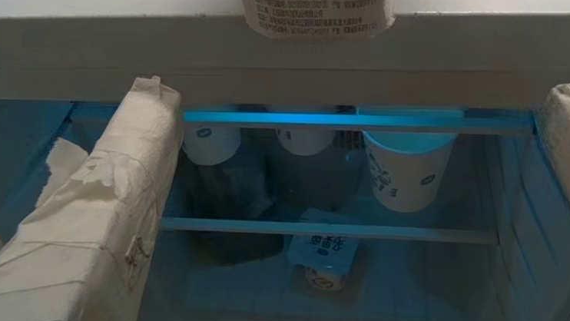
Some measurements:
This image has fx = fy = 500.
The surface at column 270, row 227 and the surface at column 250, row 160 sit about 8.2 centimetres from each other.
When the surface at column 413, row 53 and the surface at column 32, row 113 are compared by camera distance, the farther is the surface at column 32, row 113.
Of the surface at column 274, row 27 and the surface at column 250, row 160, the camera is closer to the surface at column 274, row 27.
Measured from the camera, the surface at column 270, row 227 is 41.0 centimetres away.
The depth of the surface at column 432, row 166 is 34.9 centimetres.
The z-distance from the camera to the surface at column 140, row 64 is 17.5 centimetres.
